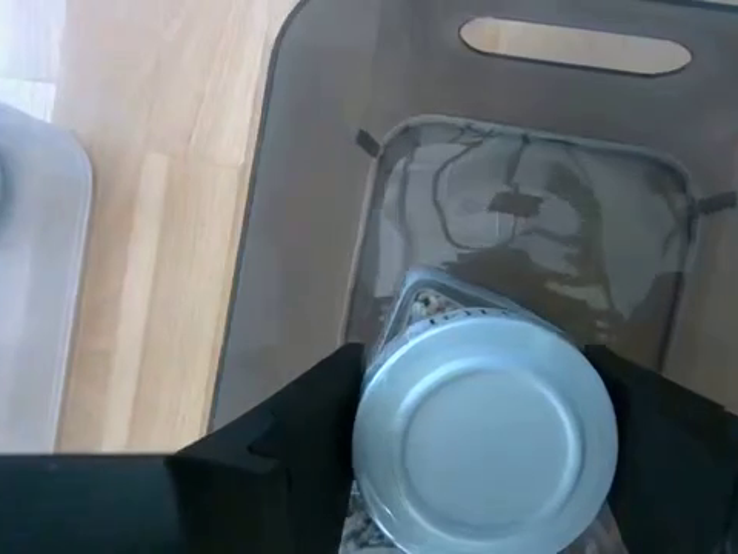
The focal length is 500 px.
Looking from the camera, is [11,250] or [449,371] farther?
[11,250]

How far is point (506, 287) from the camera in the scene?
177mm

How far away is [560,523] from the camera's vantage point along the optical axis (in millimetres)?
64

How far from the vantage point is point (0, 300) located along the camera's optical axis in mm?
227

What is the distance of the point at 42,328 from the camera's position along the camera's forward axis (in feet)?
0.731

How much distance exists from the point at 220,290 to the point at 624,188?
15.8cm

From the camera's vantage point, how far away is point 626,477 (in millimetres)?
79

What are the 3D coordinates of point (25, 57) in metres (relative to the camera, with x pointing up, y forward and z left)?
(0.092, 0.223, 0.144)

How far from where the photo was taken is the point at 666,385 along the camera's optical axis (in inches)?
3.08

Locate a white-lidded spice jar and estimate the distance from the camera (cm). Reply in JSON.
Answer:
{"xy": [485, 431], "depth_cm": 6.3}

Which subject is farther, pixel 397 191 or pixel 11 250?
pixel 11 250

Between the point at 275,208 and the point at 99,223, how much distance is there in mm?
83

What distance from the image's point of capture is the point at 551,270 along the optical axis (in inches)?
6.84

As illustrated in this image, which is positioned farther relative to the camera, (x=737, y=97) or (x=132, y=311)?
(x=132, y=311)

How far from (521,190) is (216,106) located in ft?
0.407

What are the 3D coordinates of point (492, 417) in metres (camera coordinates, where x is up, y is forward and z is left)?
(-0.018, 0.063, -0.016)

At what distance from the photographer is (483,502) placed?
6.3 cm

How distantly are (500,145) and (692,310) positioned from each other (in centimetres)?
8.9
